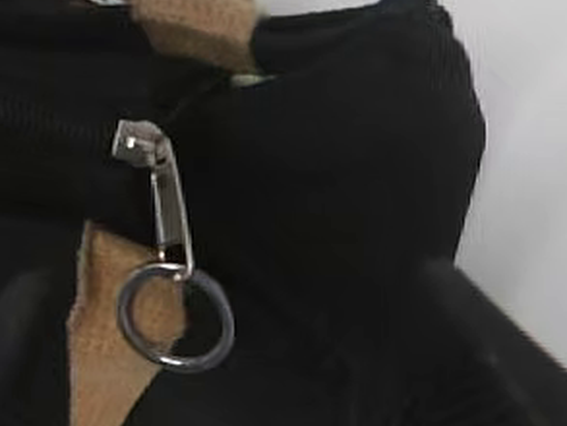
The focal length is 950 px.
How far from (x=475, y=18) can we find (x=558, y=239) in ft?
0.298

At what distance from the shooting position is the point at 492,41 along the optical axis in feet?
1.207

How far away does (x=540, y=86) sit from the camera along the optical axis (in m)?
0.363

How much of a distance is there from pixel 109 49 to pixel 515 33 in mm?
206

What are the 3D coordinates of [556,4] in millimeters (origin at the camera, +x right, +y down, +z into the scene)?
(105, -80, 367)

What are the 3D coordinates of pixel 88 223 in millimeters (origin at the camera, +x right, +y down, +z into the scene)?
(-42, 2, 204)

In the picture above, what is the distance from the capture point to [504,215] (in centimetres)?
35.5

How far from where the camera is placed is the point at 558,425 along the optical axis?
8.5cm

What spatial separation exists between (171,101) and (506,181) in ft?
0.609

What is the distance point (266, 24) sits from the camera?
223mm

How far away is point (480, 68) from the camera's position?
0.367 meters

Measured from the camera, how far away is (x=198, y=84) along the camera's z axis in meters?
0.217

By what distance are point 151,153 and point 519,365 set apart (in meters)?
0.114

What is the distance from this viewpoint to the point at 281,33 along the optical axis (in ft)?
0.731

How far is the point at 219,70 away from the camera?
222 millimetres

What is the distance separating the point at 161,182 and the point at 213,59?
37mm

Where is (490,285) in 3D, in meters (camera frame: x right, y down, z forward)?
(0.075, 0.026, 0.352)
